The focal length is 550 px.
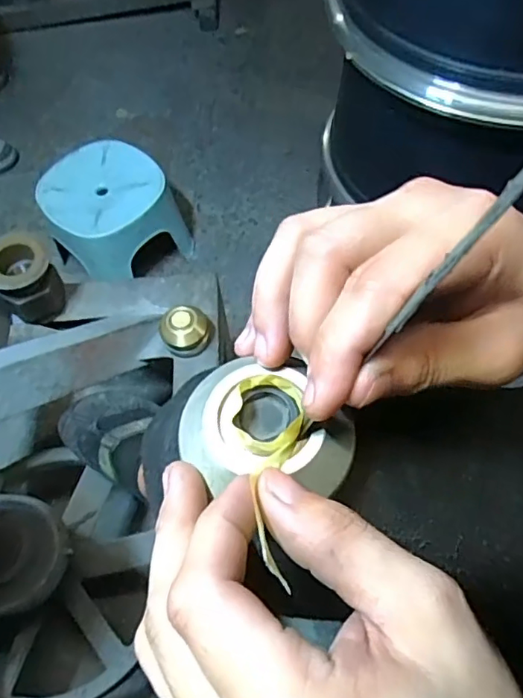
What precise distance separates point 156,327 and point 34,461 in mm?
247

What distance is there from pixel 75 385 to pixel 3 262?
0.18 meters

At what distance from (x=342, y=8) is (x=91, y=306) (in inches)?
19.05

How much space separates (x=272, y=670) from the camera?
0.403ft

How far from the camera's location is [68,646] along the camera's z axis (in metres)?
0.84

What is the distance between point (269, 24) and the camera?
1373mm

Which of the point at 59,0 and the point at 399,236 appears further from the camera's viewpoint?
the point at 59,0

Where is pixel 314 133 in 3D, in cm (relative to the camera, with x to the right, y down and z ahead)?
(11.5, -47.3, 120.6)

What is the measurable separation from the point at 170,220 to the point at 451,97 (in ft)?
1.87

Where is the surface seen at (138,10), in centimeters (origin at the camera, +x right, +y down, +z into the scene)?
(-31.1, -85.9, 139.4)

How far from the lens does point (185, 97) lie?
131.9 centimetres

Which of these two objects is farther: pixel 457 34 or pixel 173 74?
pixel 173 74

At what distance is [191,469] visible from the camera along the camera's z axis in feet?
0.60

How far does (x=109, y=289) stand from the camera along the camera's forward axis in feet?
2.50

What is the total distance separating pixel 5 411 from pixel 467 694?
575 mm

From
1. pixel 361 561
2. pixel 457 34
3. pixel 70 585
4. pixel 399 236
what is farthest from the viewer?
pixel 70 585

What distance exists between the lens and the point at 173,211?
1032 mm

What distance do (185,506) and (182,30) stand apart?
1.48m

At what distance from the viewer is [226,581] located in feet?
0.45

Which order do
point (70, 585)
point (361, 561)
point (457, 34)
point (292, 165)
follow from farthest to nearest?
point (292, 165) > point (70, 585) > point (457, 34) > point (361, 561)

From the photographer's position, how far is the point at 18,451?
3.062ft

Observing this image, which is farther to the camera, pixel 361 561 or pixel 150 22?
pixel 150 22

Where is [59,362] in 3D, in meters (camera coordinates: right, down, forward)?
(-0.233, 0.016, 0.634)
